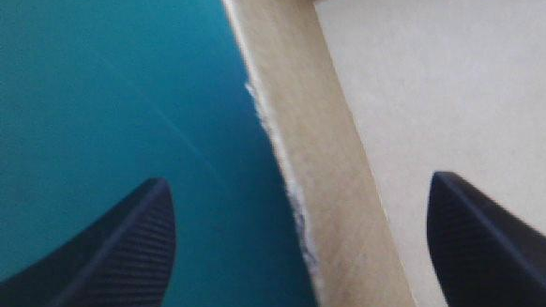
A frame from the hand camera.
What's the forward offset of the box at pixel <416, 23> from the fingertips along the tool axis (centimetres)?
Around 12.4 centimetres forward.

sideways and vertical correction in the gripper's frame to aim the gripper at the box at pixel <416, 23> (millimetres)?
It's 59 millimetres right and 20 millimetres up.

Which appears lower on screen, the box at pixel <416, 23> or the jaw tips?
In the frame, the jaw tips appear lower than the box at pixel <416, 23>.

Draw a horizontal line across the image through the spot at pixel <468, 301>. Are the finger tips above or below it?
The finger tips appear above the spot at pixel <468, 301> in the image.

